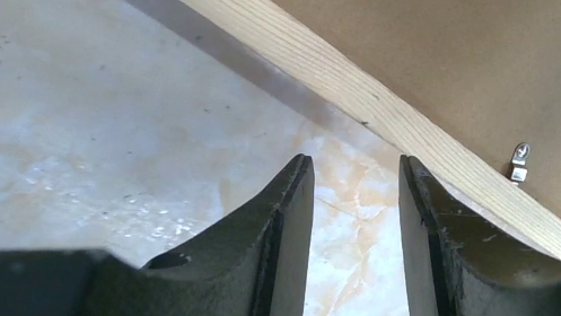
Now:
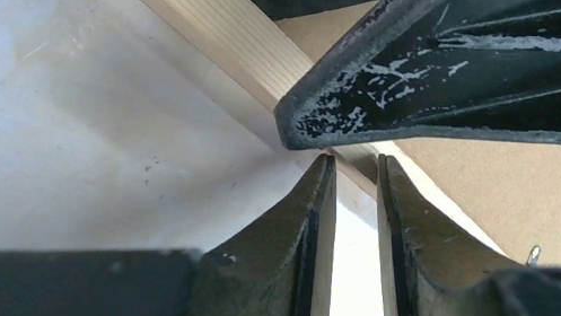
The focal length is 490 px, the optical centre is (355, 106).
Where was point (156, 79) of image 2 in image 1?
out of view
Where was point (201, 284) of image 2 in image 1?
on the gripper
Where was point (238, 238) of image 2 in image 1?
on the gripper
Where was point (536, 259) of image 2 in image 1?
[522, 162]
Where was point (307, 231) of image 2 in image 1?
on the gripper
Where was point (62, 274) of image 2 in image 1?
on the gripper
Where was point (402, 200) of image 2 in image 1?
on the gripper
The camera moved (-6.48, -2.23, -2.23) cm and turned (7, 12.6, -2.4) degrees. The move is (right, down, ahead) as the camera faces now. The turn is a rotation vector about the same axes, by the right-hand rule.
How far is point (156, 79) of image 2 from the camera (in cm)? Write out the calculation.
Same point in image 1: out of view, so can't triangulate
Depth by eye ≈ 12.9 cm
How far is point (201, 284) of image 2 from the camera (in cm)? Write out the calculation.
Same point in image 1: it moves with the camera, so can't triangulate
Depth by eye ≈ 3.2 cm
